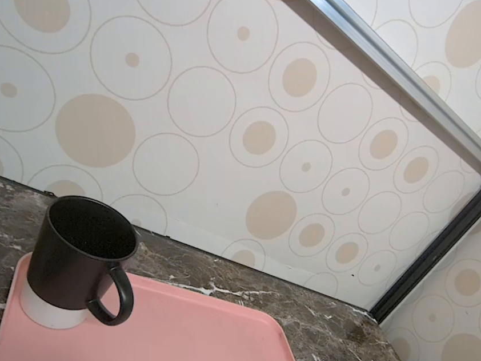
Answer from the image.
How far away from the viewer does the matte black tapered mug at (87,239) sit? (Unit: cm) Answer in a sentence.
The matte black tapered mug at (87,239) is at a depth of 41.2 centimetres.
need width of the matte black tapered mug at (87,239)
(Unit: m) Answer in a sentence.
Measured across, the matte black tapered mug at (87,239) comes to 0.082 metres.
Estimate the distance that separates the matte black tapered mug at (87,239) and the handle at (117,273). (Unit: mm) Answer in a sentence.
As the crow flies, the matte black tapered mug at (87,239) to the handle at (117,273) is 77 millimetres.
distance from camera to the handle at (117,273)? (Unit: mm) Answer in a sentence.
The handle at (117,273) has a depth from the camera of 363 millimetres.
